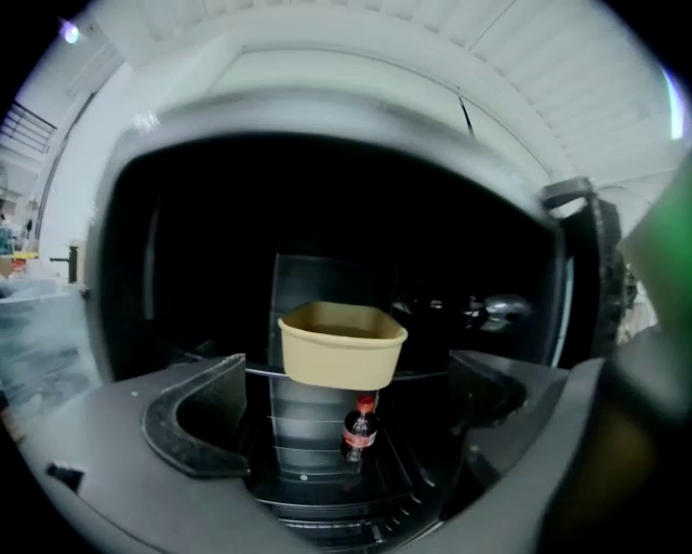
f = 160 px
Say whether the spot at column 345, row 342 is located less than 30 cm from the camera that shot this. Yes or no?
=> yes
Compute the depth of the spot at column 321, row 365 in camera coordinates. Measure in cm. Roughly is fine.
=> I'd estimate 12 cm.
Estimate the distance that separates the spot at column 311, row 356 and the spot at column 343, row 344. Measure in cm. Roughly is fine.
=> Estimated: 3 cm.
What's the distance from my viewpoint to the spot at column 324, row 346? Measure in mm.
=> 121 mm or so.
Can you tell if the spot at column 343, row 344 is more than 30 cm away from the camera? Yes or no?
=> no
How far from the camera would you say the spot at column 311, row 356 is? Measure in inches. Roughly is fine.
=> I'd estimate 5 in.
